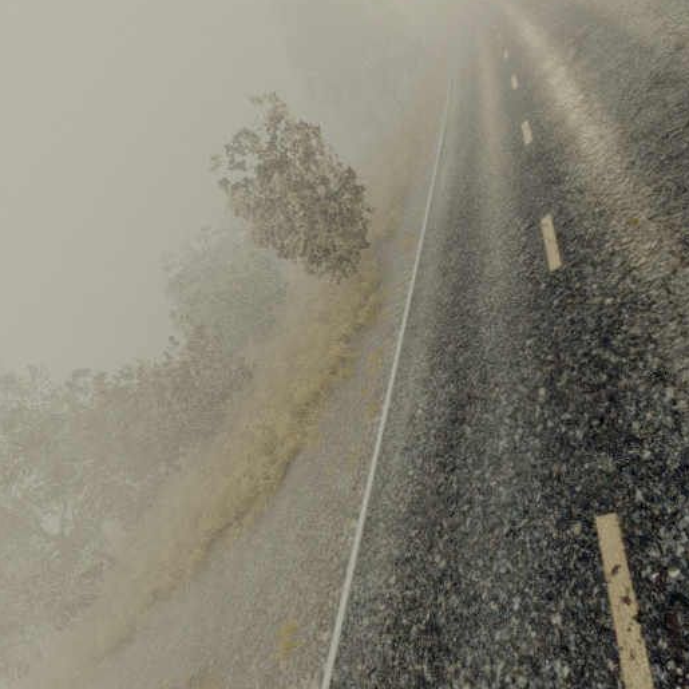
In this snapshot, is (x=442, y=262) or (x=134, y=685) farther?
(x=134, y=685)

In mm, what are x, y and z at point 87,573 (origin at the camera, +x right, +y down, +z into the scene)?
(-9113, 8092, 16023)

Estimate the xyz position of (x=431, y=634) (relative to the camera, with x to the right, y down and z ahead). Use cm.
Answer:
(83, 275, 418)

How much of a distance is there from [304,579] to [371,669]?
2630 millimetres

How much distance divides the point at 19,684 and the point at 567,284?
28984mm

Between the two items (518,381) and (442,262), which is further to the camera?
(442,262)

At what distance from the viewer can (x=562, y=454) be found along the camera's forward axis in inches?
159

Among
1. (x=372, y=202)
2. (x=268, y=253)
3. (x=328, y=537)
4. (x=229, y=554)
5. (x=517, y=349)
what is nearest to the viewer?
(x=517, y=349)

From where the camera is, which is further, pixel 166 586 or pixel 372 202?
pixel 372 202

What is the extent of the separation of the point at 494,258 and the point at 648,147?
8.68 feet

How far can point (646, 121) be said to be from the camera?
19.9ft

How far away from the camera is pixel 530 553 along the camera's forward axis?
377cm

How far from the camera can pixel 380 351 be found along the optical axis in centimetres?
987

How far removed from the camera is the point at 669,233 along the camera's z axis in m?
4.49

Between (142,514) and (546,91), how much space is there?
23536mm

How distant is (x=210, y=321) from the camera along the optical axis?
23.5 m

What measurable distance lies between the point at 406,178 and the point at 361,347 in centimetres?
1153

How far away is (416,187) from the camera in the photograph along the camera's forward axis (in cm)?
1679

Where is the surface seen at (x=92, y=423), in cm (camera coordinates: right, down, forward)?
(-1042, 323, 1840)

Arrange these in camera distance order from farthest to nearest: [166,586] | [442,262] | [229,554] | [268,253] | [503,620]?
[268,253] → [166,586] → [229,554] → [442,262] → [503,620]

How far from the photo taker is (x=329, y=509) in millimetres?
7677

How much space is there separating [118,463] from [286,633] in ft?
55.3

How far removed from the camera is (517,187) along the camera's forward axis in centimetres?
834
